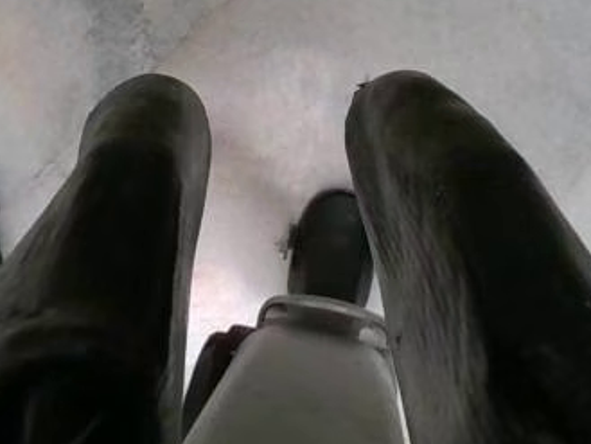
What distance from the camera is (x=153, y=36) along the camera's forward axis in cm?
61.0

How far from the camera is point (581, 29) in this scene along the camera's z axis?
638 millimetres

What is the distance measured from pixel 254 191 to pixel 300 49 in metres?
0.132

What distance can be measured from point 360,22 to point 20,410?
579 mm

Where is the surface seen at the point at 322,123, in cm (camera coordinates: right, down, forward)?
(2.3, -8.9, 63.4)

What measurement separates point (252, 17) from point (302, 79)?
0.070m

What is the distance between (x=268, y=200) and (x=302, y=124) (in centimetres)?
7.4

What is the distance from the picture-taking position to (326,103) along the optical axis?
63.2 centimetres

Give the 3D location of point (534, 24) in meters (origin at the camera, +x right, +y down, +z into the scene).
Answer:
(0.211, -0.176, 0.635)

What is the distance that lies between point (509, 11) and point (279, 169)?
0.811 feet

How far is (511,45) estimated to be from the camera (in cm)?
63.6

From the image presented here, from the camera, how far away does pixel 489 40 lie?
0.634 meters

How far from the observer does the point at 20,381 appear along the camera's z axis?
8.9 centimetres

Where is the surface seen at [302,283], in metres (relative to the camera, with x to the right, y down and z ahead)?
(0.005, 0.051, 0.608)

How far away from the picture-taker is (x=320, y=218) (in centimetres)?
62.8

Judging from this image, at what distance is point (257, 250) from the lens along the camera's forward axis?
646 mm

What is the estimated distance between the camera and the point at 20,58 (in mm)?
602
